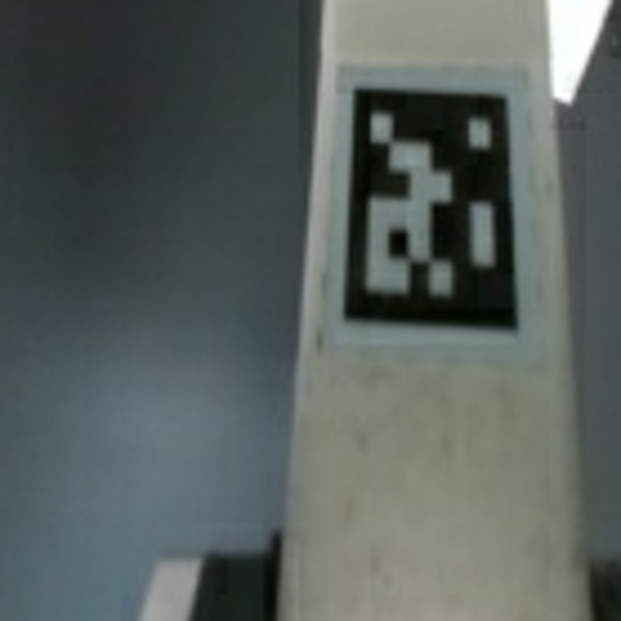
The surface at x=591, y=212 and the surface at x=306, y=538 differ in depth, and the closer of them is the surface at x=306, y=538.
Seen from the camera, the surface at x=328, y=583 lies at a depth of 0.072 m.
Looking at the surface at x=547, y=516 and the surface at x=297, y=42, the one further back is the surface at x=297, y=42.
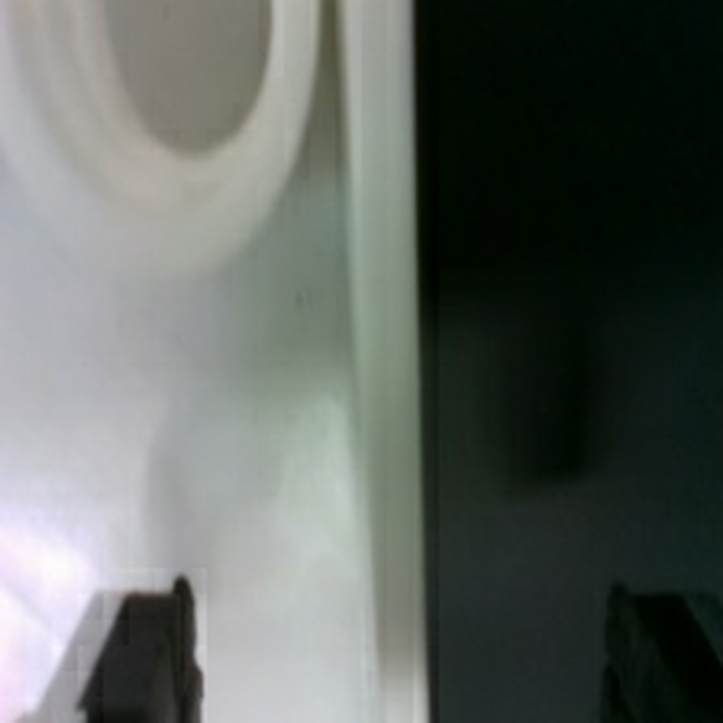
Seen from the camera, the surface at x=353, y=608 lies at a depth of 0.099 m.
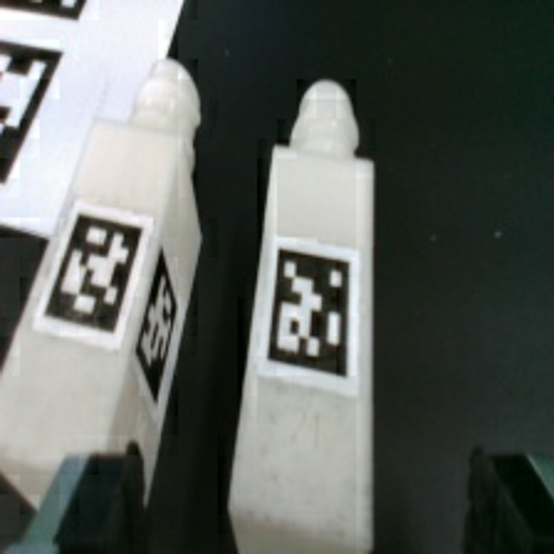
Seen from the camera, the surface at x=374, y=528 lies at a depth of 0.112 m.
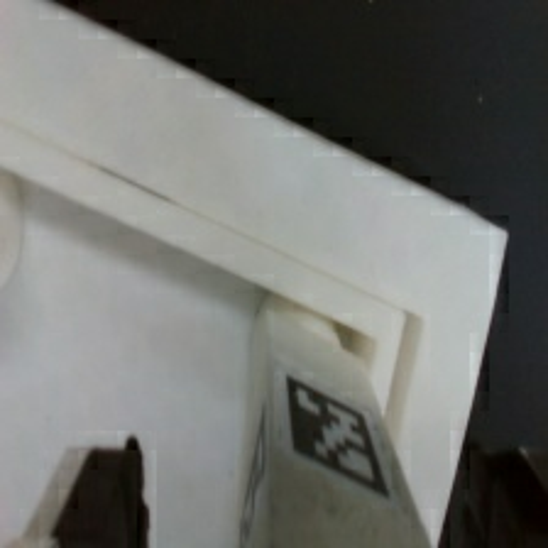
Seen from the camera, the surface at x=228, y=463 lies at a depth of 0.153 m.
